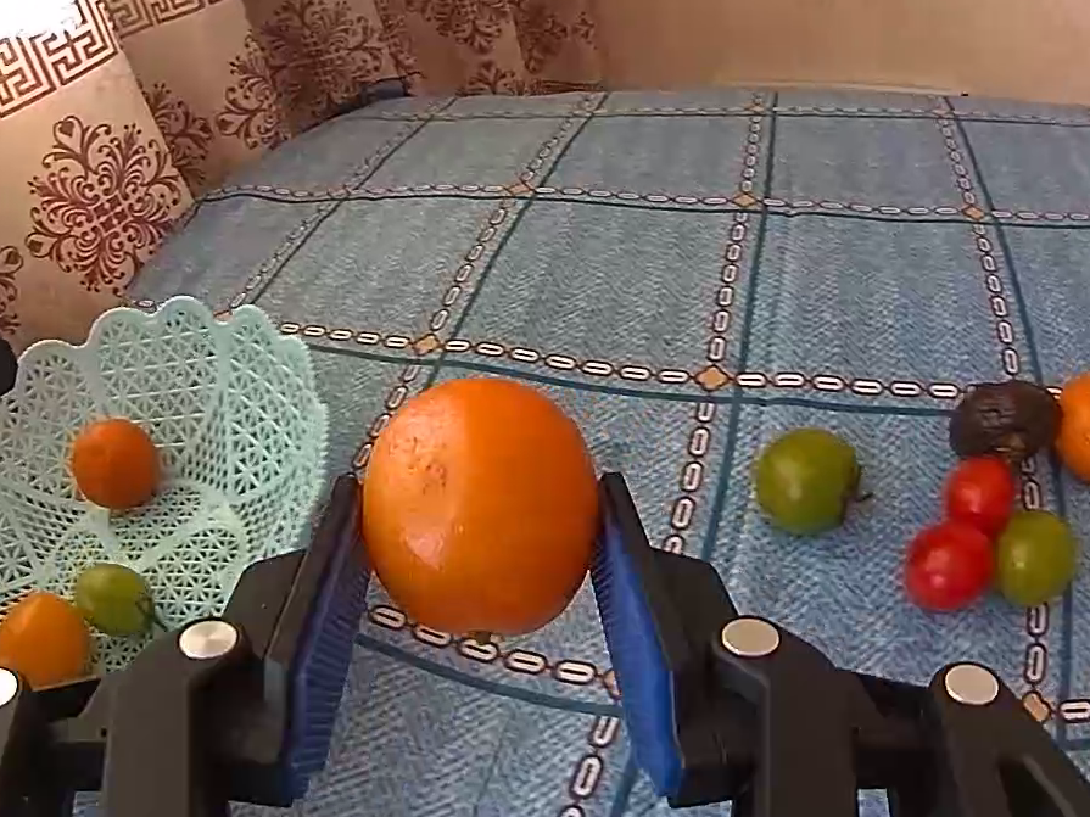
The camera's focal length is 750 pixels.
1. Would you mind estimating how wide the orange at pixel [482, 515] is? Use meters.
0.034m
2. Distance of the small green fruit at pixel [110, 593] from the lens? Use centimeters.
22.7cm
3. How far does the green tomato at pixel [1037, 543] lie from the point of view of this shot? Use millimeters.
164mm
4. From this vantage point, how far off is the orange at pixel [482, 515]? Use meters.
0.099m
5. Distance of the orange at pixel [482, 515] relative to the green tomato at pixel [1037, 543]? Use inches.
7.0in
